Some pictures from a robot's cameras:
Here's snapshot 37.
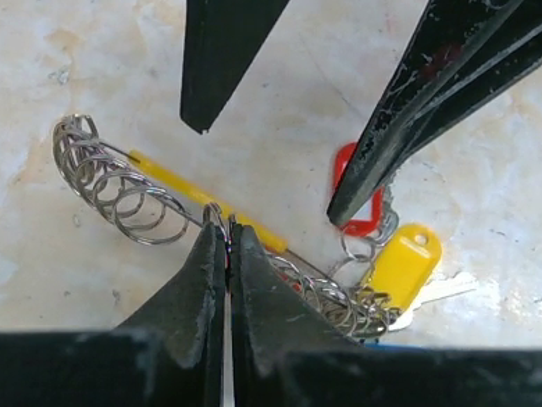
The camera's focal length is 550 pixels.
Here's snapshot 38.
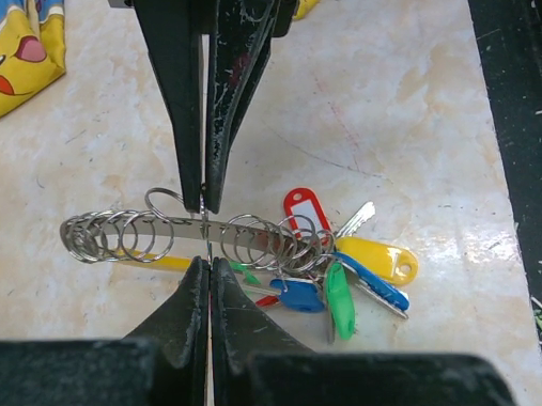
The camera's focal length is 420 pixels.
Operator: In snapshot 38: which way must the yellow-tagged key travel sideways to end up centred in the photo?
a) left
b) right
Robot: a
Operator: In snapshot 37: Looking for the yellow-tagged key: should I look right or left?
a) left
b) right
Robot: b
